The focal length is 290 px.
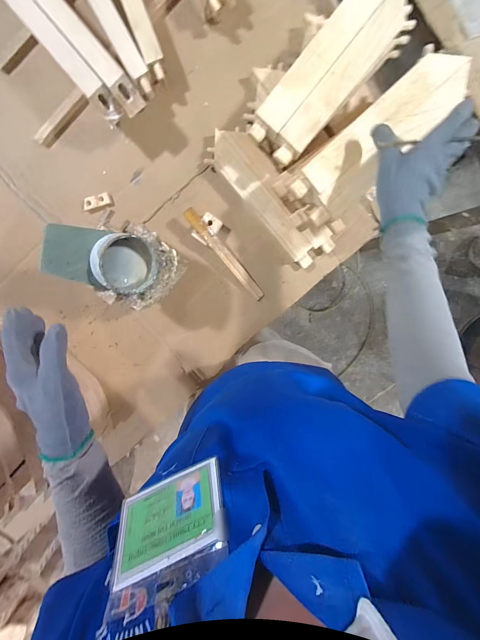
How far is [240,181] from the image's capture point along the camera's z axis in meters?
0.53

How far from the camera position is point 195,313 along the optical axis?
59.5 cm

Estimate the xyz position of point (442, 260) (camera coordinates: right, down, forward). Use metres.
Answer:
(0.912, -0.268, 1.314)

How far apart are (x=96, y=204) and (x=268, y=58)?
1.347 ft

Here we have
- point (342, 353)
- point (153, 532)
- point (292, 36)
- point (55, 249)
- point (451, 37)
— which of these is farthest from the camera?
point (342, 353)

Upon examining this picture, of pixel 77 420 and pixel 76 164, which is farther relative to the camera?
pixel 76 164

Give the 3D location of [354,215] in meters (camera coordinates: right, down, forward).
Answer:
(0.222, -0.202, 0.567)

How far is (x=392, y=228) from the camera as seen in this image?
36.3cm

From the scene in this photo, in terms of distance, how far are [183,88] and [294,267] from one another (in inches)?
15.26

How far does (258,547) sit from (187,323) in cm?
44.6

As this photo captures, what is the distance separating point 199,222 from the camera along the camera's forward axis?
542 millimetres

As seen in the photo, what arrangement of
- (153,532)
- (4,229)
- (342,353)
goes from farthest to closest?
(342,353) → (4,229) → (153,532)

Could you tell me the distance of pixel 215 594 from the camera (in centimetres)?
17.8

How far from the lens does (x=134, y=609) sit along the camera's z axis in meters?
0.20

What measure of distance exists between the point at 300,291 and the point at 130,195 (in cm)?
38.1

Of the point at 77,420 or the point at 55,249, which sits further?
the point at 55,249

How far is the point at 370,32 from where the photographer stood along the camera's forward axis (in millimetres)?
422

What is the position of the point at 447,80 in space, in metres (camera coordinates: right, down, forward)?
(0.290, -0.335, 0.408)

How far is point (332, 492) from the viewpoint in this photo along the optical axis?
208 millimetres

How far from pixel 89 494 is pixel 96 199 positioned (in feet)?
1.60

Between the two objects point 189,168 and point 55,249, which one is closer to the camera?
point 55,249

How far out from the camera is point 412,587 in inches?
6.29

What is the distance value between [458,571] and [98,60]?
661 mm
